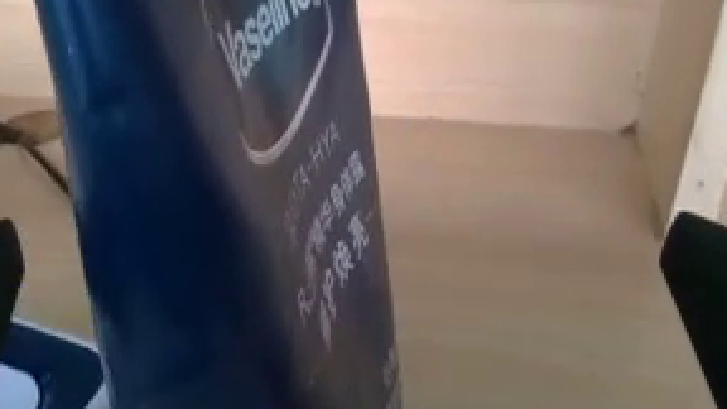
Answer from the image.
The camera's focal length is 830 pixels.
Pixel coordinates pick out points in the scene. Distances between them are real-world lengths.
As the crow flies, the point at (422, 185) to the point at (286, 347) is 0.307 m.
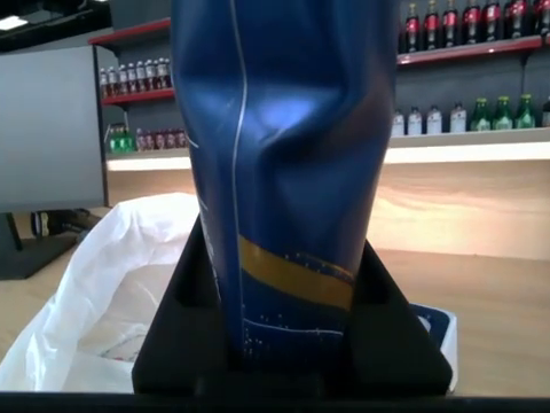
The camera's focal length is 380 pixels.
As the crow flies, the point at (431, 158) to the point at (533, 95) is 1.624 m.
